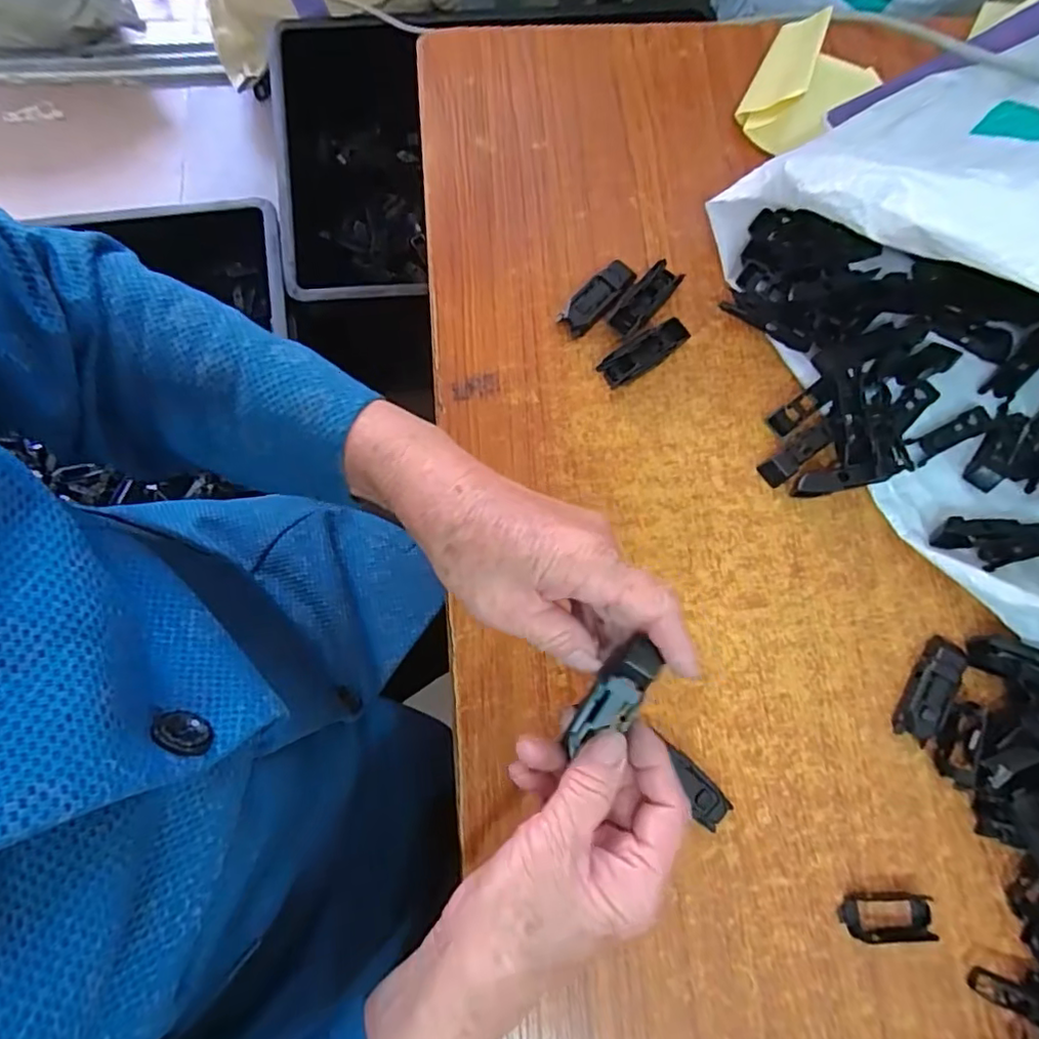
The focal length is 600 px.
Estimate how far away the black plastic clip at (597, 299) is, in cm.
41.8
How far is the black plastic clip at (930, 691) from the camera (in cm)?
36.6
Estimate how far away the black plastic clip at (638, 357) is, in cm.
41.0
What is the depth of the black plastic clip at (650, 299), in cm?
42.0
